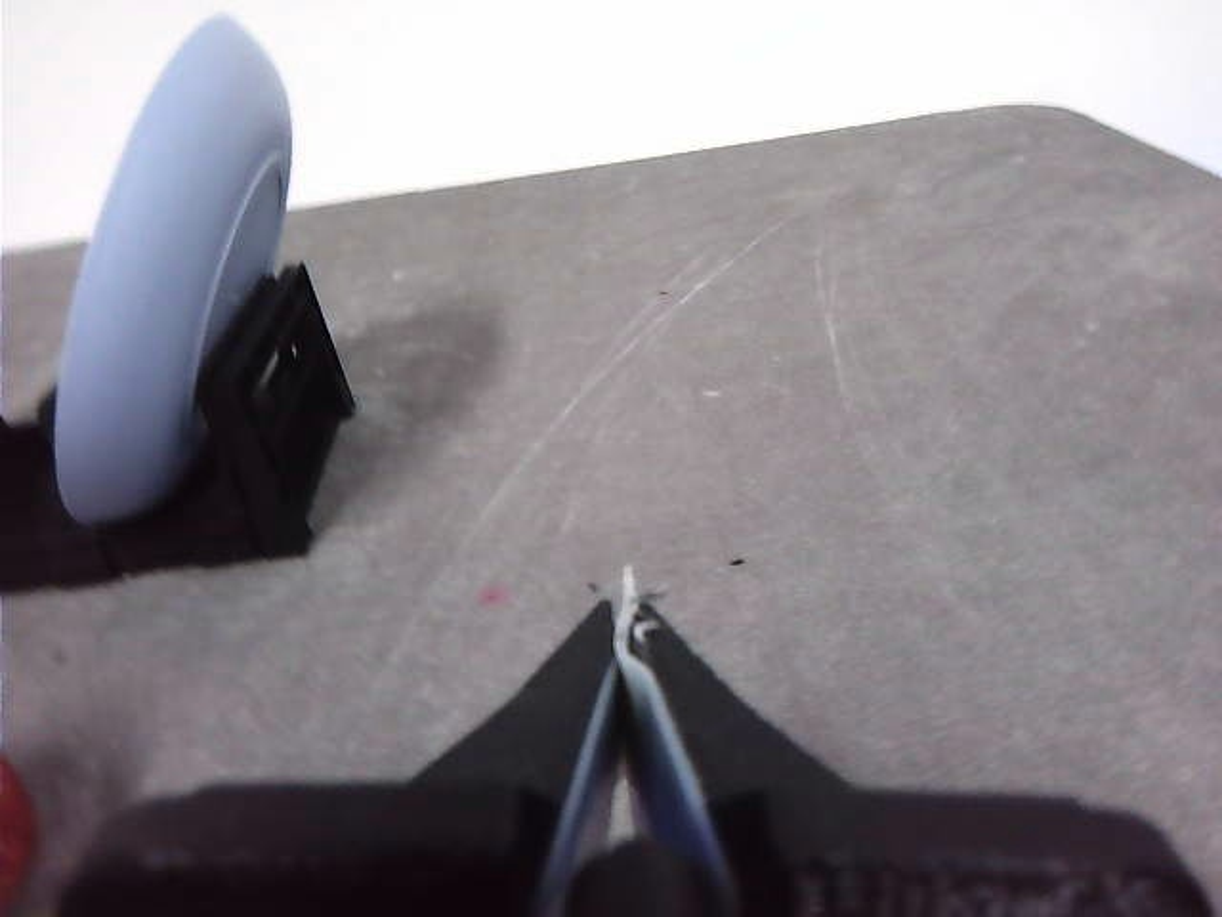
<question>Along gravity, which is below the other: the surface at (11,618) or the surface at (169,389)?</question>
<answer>It's the surface at (11,618).</answer>
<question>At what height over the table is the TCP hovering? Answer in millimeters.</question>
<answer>The drop is 115 millimeters.</answer>
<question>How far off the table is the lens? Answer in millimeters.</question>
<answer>It's 212 millimeters up.</answer>
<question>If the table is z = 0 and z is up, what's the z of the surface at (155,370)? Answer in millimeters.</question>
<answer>It's 98 millimeters up.</answer>
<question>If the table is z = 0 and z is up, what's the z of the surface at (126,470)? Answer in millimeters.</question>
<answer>Its height is 64 millimeters.</answer>
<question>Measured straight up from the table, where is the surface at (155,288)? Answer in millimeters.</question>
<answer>It's 122 millimeters up.</answer>
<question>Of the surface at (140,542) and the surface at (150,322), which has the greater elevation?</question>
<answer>The surface at (150,322) is higher.</answer>
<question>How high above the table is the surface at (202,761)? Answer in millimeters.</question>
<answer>Its height is 0 millimeters.</answer>
